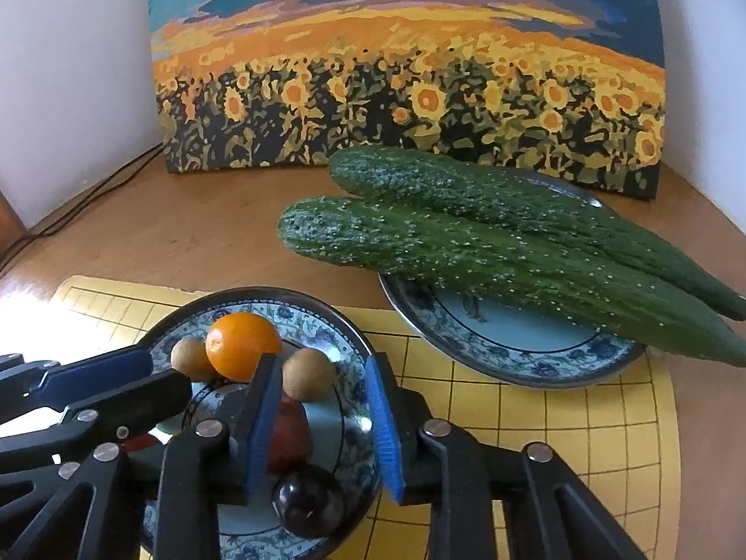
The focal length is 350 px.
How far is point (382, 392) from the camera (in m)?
0.094
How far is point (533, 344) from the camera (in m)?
0.142
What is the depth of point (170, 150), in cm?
33.2
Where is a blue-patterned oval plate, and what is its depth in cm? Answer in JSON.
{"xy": [257, 549], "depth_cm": 10.4}
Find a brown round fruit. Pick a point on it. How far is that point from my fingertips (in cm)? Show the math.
Where the fingertips would meet: at (329, 369), depth ≈ 12.9 cm
Brown round fruit: at (307, 374), depth ≈ 13.8 cm
Ahead = object depth - fingertip depth = 13.8 - 12.9 = 0.9 cm
Right of the fingertips ≈ -0.9 cm
Down from the fingertips ≈ 0.5 cm
Total distance = √(ahead² + right² + down²) = √(0.9² + (-0.9)² + 0.5²) = 1.4 cm
